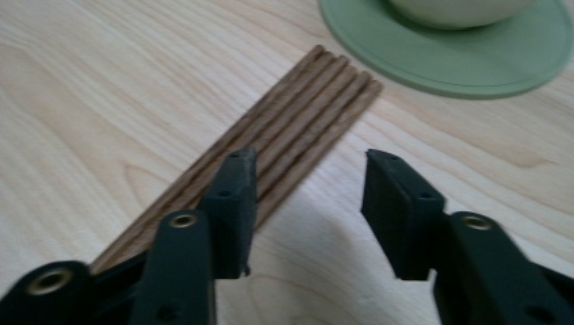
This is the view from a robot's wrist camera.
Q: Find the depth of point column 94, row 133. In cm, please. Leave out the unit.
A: 14.2
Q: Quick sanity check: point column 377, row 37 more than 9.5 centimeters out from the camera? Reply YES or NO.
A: YES
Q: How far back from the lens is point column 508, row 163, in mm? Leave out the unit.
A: 140
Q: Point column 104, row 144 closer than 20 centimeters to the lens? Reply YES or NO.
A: YES
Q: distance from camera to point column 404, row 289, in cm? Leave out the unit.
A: 11.3
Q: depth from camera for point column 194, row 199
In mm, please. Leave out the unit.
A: 123
